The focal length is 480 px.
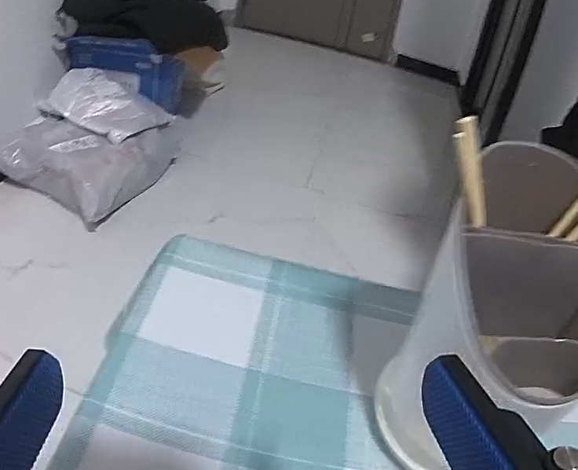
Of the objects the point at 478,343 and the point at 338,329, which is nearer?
the point at 478,343

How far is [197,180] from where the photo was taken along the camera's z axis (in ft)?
4.032

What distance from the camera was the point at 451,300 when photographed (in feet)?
0.705

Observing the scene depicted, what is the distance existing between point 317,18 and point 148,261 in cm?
191.9

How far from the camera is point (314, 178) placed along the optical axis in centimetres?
135.6

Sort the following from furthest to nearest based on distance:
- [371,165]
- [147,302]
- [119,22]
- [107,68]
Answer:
[371,165] > [107,68] > [119,22] > [147,302]

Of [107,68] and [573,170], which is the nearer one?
[573,170]

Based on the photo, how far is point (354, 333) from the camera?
1.155 feet

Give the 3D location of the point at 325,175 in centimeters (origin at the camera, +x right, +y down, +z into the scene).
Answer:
(10.5, -16.8, 137.7)

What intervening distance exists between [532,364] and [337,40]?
248.9 cm

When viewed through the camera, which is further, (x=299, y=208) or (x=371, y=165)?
(x=371, y=165)

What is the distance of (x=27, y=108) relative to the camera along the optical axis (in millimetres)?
1110

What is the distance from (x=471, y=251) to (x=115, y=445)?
21.5cm

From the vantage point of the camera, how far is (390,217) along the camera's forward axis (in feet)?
4.179

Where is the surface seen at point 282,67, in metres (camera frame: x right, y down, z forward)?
(-0.020, -0.745, 2.072)

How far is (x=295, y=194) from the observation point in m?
1.273

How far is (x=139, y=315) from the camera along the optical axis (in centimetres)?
31.9

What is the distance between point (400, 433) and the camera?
0.863 feet

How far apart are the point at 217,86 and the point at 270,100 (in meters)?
0.206

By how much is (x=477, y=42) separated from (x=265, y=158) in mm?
1483

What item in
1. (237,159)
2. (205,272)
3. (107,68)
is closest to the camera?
(205,272)

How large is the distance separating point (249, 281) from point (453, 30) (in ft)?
7.711

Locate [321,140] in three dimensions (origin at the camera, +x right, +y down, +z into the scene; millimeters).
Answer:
(108, -306, 1555)
